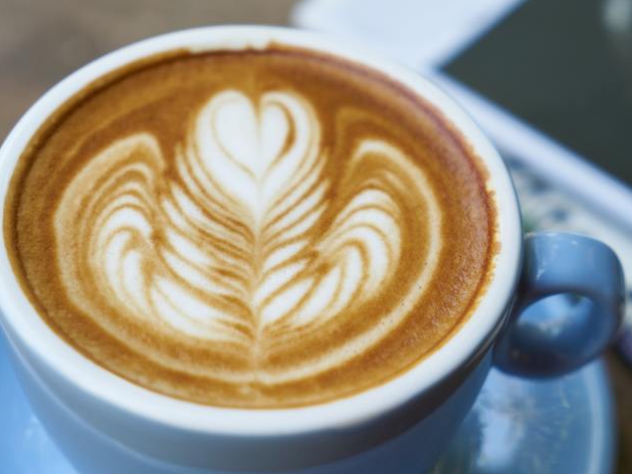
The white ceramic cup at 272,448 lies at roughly 22.6 cm from the camera.
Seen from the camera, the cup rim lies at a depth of 22.5 cm.
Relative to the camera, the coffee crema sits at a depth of 25.8 cm.
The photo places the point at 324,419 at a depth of 22.6 cm.
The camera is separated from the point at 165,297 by 24.4 cm.
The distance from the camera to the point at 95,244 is 24.9 cm.
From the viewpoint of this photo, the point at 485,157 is 26.5 cm away.
